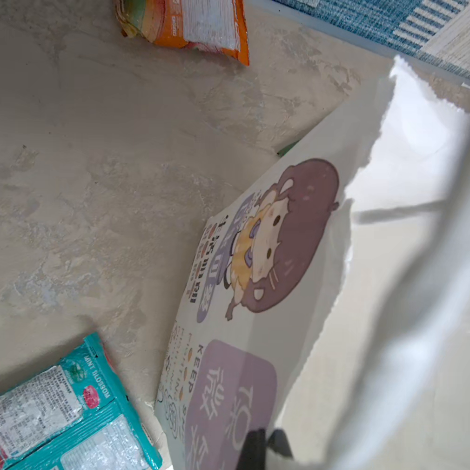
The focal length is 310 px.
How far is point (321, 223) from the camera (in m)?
0.11
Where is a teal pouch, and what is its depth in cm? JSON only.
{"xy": [23, 460], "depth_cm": 25.8}
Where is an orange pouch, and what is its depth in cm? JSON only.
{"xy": [178, 24], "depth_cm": 33.8}
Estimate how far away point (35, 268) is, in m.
0.29
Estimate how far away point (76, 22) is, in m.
0.33
